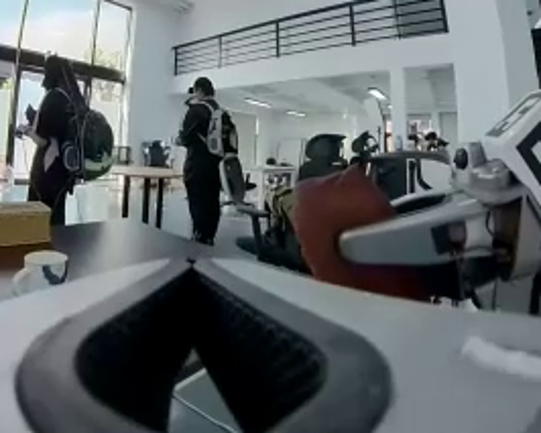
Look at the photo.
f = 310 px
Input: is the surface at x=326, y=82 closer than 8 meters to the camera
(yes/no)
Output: yes
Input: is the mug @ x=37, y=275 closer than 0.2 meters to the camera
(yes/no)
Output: no
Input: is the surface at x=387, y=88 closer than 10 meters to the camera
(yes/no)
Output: yes
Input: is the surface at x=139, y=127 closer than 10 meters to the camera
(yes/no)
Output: yes
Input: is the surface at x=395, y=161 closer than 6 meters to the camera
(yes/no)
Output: yes
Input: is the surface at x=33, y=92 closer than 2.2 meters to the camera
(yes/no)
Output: no
